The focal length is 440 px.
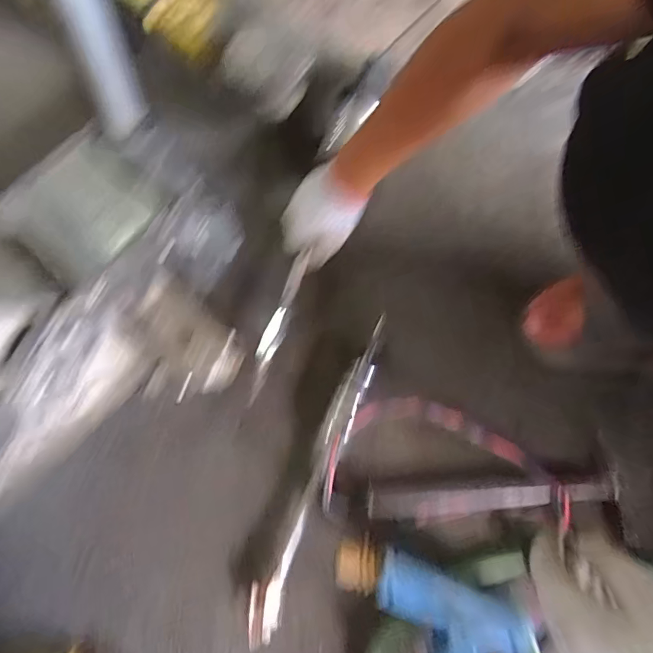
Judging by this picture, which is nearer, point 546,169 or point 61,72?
point 546,169

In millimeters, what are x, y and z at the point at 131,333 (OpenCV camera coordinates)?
(-233, 8, 528)

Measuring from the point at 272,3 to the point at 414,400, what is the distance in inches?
28.47

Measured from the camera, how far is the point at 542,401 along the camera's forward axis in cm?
55.9

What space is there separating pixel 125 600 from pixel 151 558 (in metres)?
0.047

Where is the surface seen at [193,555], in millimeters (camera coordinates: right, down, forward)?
(-160, 276, 534)

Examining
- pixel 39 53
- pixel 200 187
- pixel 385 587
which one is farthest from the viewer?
pixel 39 53

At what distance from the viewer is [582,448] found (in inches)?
21.26

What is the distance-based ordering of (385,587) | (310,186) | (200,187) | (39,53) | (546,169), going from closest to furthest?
(385,587), (200,187), (310,186), (546,169), (39,53)

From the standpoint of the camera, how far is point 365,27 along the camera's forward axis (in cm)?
78.4

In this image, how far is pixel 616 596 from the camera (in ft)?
0.944

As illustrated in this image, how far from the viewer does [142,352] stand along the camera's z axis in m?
0.547

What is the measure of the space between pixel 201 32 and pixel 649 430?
33.92 inches

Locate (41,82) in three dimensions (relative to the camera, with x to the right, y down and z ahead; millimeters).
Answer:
(-626, -537, 974)

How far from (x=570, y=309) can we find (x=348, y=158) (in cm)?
33.5

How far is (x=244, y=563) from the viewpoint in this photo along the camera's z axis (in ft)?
1.751

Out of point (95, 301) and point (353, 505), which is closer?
point (95, 301)

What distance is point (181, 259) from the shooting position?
0.533 metres

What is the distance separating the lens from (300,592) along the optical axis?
511 mm

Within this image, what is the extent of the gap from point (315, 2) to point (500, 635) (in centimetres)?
98.5

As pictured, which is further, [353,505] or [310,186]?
[310,186]

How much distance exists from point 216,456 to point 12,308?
293 millimetres

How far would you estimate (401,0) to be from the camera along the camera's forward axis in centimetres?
80.7
